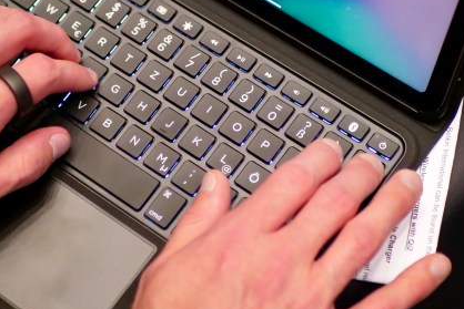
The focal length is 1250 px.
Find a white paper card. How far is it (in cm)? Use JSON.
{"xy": [420, 218], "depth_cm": 62.2}
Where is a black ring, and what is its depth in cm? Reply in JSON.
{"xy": [16, 88], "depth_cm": 63.7}
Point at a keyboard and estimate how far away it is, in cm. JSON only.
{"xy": [165, 84], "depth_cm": 65.3}
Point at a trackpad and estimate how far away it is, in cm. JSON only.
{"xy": [63, 264], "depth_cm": 63.2}
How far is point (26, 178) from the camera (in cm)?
63.7
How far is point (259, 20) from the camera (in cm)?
65.9
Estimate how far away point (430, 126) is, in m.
0.626
